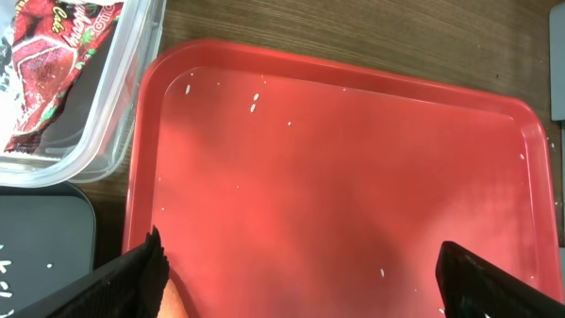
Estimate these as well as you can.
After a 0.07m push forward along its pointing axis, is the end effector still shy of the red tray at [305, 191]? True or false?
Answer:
True
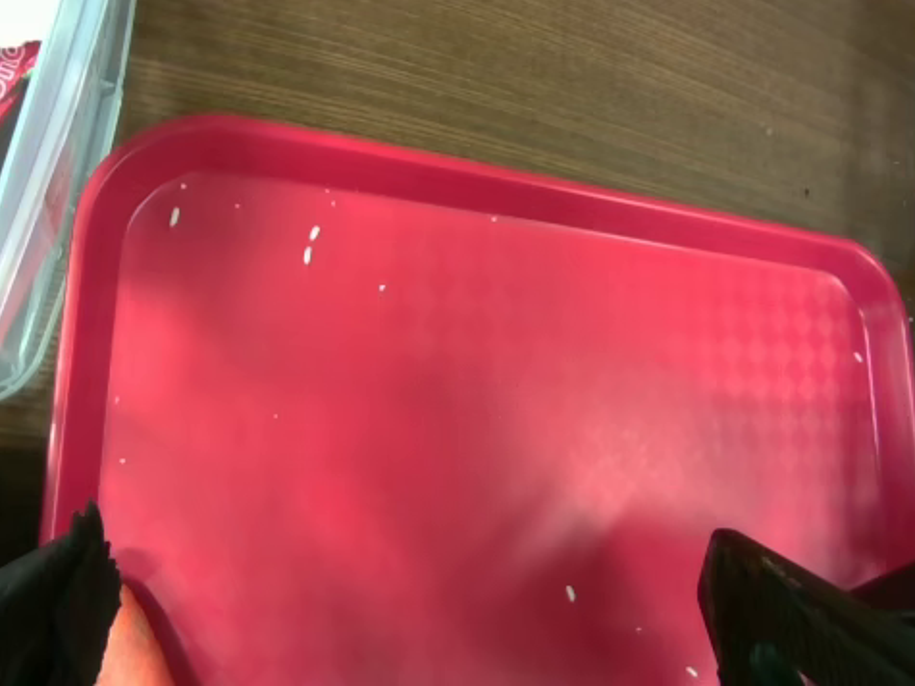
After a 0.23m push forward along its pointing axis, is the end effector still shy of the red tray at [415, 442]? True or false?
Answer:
False
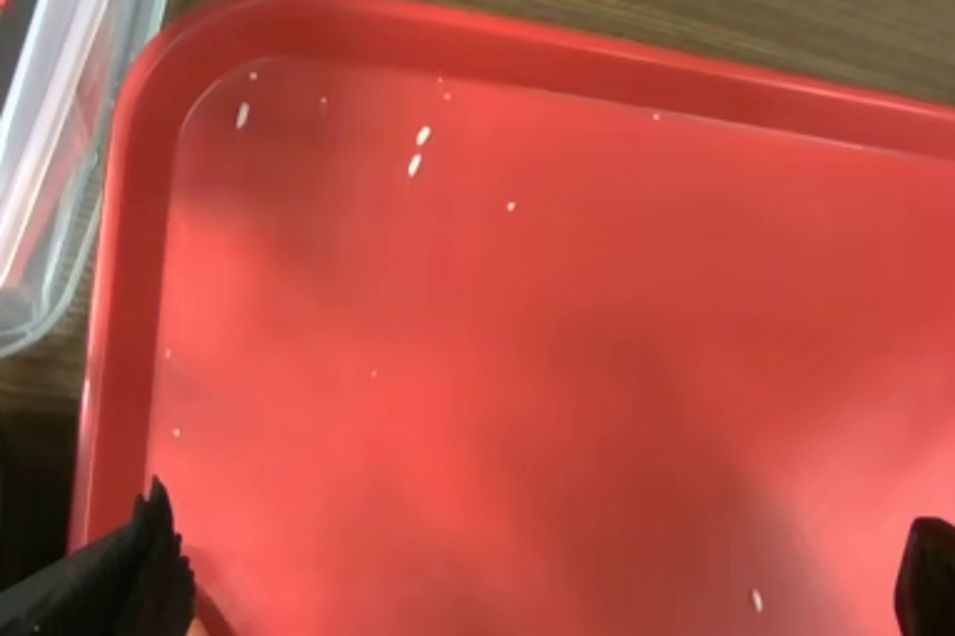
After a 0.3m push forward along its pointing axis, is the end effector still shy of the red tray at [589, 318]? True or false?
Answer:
False
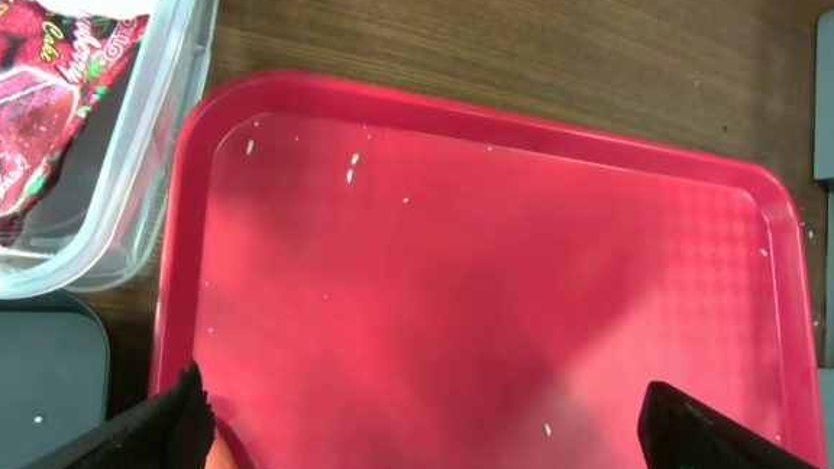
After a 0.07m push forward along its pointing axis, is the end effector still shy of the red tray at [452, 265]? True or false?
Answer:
True
